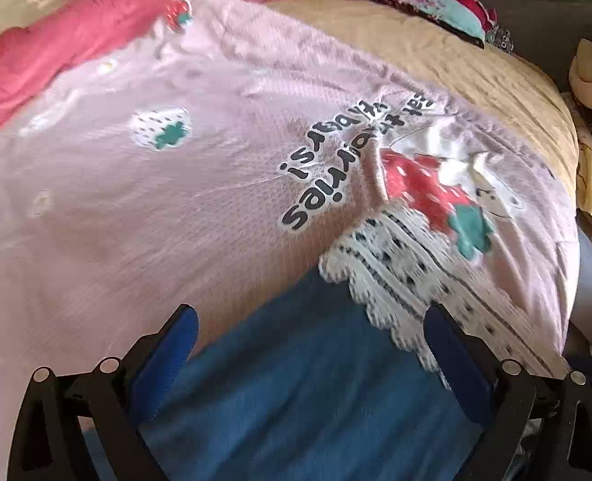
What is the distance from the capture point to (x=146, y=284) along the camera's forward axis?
162 mm

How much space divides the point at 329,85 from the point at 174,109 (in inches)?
6.48

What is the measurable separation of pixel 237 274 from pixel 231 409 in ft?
0.267

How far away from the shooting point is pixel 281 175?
0.670ft

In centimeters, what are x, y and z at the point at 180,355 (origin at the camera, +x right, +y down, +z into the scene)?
(-4.3, 4.3, 9.1)

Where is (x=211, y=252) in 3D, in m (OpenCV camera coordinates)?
(-0.055, 0.008, 0.176)

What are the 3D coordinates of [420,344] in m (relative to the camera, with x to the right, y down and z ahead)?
(0.065, 0.056, 0.130)

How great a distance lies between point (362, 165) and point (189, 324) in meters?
0.158

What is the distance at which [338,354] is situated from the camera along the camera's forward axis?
129 millimetres

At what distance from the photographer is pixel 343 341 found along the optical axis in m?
0.131

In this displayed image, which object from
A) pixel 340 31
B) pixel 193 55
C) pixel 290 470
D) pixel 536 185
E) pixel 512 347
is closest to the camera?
pixel 290 470

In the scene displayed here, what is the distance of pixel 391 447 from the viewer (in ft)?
0.353

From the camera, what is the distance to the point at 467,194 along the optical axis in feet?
0.636

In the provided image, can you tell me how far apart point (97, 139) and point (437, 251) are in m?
0.323

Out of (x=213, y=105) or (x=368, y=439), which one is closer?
(x=368, y=439)

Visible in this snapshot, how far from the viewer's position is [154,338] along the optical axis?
0.265 feet

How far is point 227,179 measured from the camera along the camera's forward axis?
205 millimetres

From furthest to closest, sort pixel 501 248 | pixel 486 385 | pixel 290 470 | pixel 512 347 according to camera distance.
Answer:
pixel 501 248, pixel 512 347, pixel 290 470, pixel 486 385

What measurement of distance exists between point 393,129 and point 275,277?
184 mm

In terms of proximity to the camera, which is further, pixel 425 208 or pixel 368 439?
pixel 425 208

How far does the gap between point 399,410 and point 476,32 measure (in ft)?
2.974

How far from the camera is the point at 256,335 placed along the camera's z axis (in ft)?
0.440

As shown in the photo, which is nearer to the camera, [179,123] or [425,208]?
[425,208]
